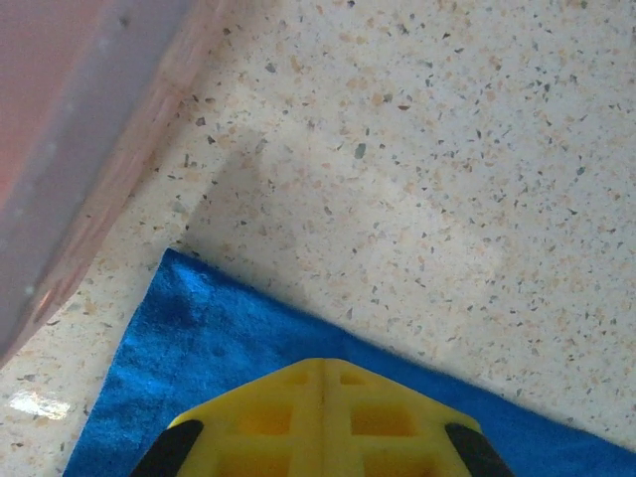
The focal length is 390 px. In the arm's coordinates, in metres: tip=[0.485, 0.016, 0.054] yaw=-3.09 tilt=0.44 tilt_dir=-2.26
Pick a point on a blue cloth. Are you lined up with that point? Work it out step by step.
Blue cloth: pixel (204, 335)
Where the gripper would land: (288, 321)
Error right in the image ≈ -0.028 m
Error up in the image ≈ -0.002 m
Image right, in the arm's axes = (cos(yaw), sin(yaw)) = (cos(-3.09), sin(-3.09)) = (-0.999, -0.052)
Image up, in the arm's axes = (-sin(yaw), cos(yaw)) = (0.052, -0.999)
Move = error right × image right + error up × image up = -0.028 × (-0.999, -0.052) + (-0.002) × (0.052, -0.999) = (0.028, 0.003) m
New position = tip + move = (0.485, 0.016) + (0.028, 0.003) = (0.513, 0.019) m
Length of the move = √(0.028² + 0.003²) = 0.028 m
Lined up (within 0.02 m)? 0.028 ≥ 0.02, so no
